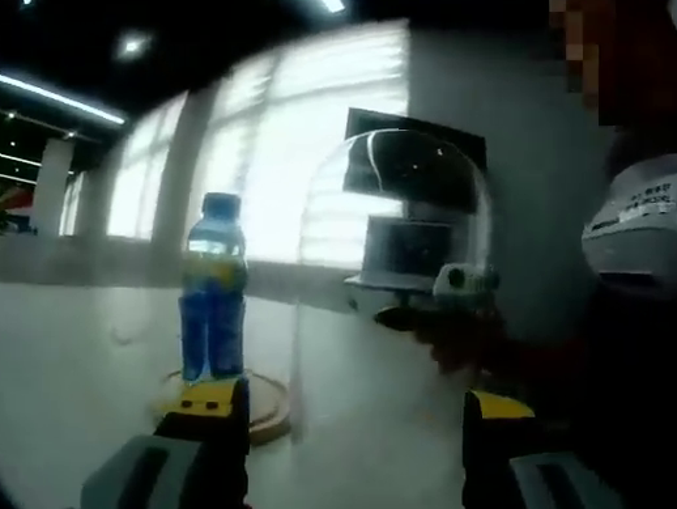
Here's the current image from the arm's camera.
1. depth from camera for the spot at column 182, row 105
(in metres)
Somewhere near 2.673 metres.
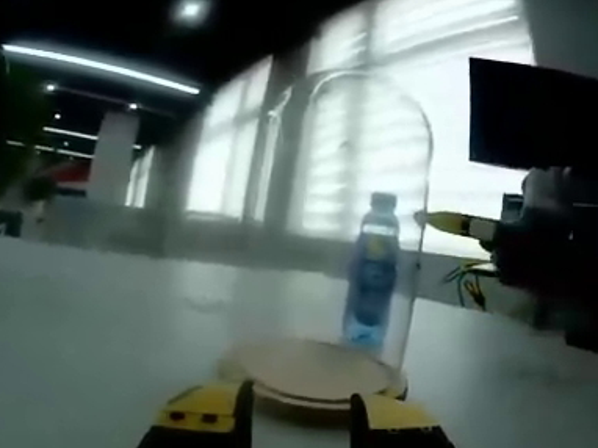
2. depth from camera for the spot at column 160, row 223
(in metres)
Somewhere near 1.129 metres.
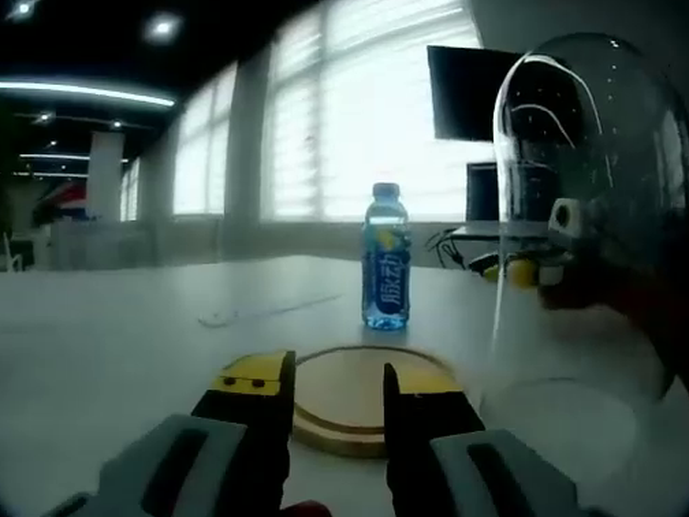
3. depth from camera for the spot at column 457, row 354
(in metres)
Somewhere near 0.315 metres.
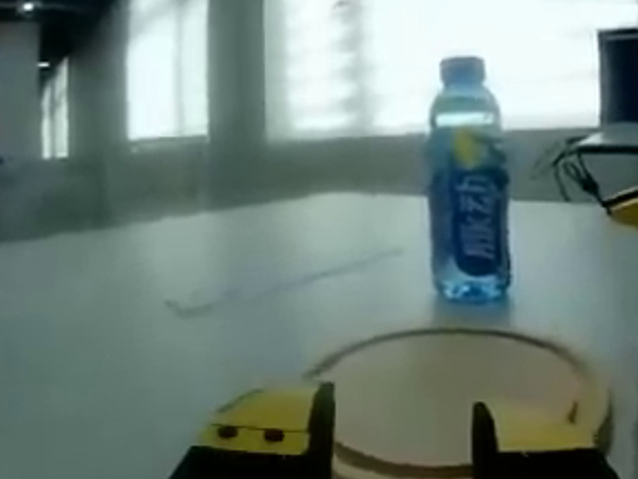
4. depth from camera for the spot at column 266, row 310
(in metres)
Somewhere near 0.436 metres.
